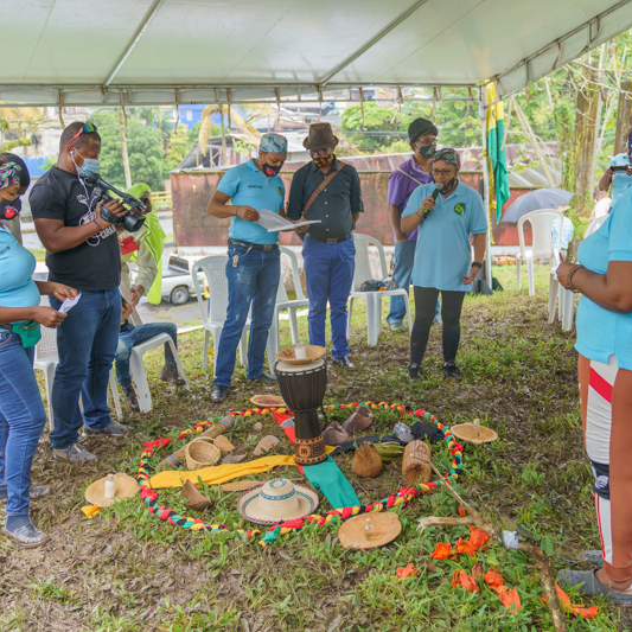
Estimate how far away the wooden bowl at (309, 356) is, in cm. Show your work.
Opposite edges: (276, 358), (326, 351)
Real size ≈ 30.6 cm
Size in the image = √((326 - 276)² + (358 - 351)²) = 50 px
Focal length ≈ 600 px
Depth = focal length · real size / size in the image = 600 · 30.6 / 50 = 367.2 cm
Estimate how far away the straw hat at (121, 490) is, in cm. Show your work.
Opposite edges: (86, 500), (136, 480)
Real size ≈ 30.4 cm
Size in the image = √((136 - 86)² + (500 - 480)²) = 54 px
Depth = focal length · real size / size in the image = 600 · 30.4 / 54 = 337.8 cm
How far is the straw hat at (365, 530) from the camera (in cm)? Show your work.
Opposite edges: (338, 536), (401, 523)
Real size ≈ 30.6 cm
Size in the image = √((401 - 338)² + (536 - 523)²) = 64 px
Depth = focal length · real size / size in the image = 600 · 30.6 / 64 = 286.9 cm
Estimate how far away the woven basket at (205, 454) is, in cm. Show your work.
Opposite edges: (185, 455), (220, 455)
Real size ≈ 22.4 cm
Size in the image = 220 - 185 = 35 px
Depth = focal length · real size / size in the image = 600 · 22.4 / 35 = 384.0 cm
